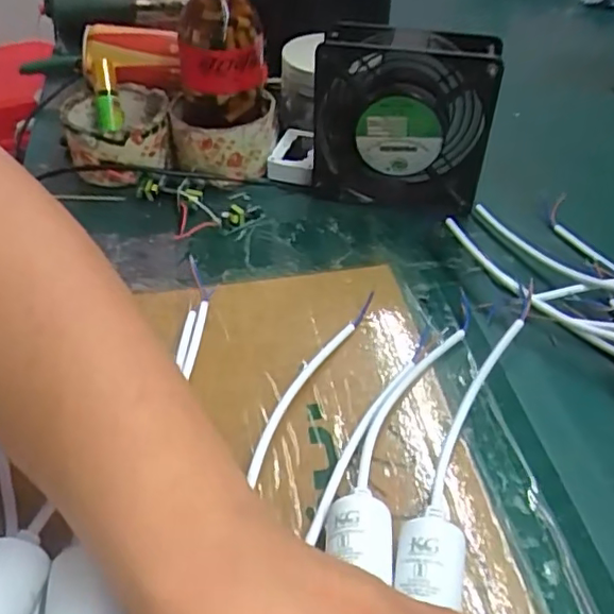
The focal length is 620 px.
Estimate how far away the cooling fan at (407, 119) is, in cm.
44.0
